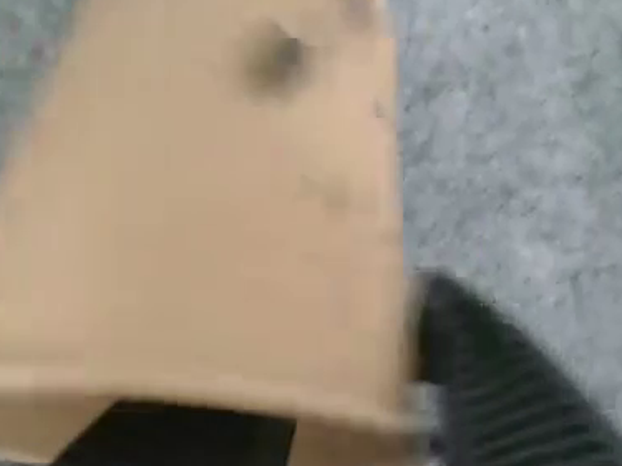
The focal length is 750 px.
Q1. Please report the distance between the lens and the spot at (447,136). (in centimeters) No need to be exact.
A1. Looks like 20 cm.

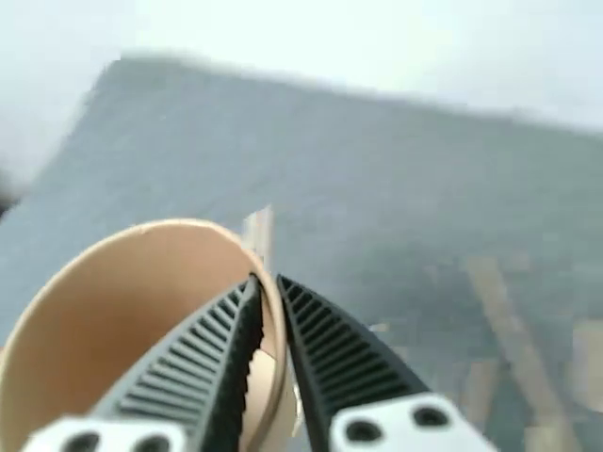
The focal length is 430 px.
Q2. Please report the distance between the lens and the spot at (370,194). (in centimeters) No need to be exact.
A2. Looks like 42 cm.

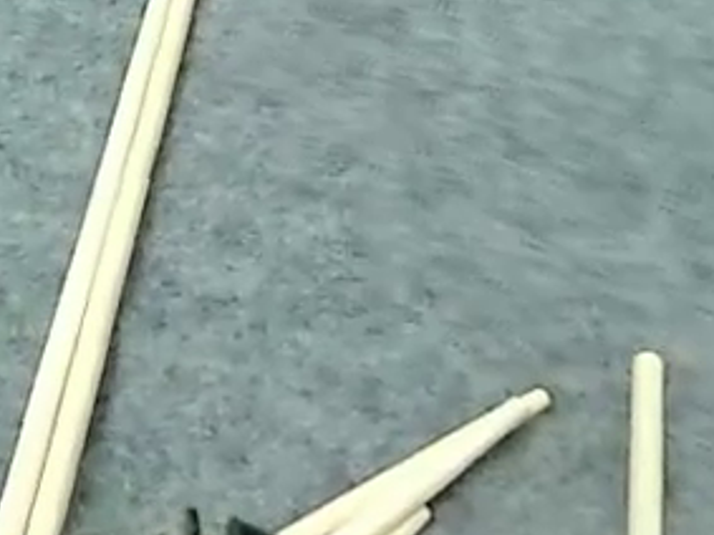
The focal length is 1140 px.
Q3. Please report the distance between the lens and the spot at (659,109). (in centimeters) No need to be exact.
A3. Looks like 29 cm.

